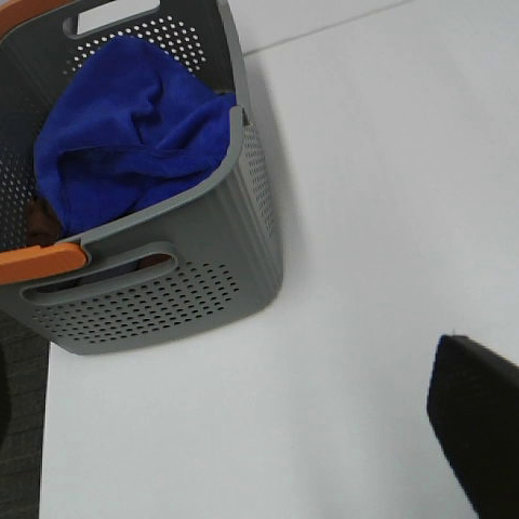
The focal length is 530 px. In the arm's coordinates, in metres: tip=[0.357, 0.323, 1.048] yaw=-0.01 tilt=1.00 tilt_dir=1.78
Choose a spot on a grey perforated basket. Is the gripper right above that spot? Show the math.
Grey perforated basket: pixel (168, 293)
Where the gripper would land: below the image
Offset right in the image: about -0.115 m
Offset up in the image: about 0.156 m
Image right, in the arm's axes = (cos(yaw), sin(yaw)) = (cos(-0.01), sin(-0.01)) = (1.000, -0.010)
Image up, in the arm's axes = (-sin(yaw), cos(yaw)) = (0.010, 1.000)
Move = offset right * image right + offset up * image up = -0.115 * (1.000, -0.010) + 0.156 * (0.010, 1.000) = (-0.113, 0.157) m
Target = tip + move = (0.357, 0.323) + (-0.113, 0.157) = (0.244, 0.480) m
Distance to move = sqrt((-0.113)^2 + 0.157^2) = 0.193 m
Lined up (within 0.02 m)? 0.193 >= 0.02, so no
